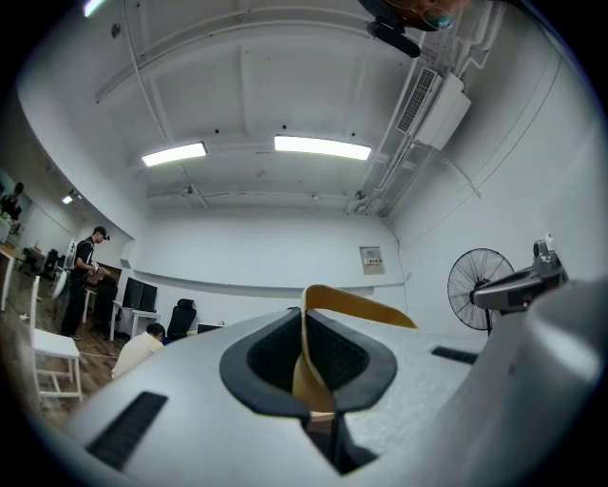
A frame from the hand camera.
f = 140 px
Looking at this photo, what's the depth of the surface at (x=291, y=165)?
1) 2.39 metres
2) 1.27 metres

1

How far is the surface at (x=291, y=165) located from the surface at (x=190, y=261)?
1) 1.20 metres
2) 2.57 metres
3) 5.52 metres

2

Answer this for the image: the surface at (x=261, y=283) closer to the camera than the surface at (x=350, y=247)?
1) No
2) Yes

2

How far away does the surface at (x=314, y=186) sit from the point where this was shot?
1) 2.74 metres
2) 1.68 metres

1

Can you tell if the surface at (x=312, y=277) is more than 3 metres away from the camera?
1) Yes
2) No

2

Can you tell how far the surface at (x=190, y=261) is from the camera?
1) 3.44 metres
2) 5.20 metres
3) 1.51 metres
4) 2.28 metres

4

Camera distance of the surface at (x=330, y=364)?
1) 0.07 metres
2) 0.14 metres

1

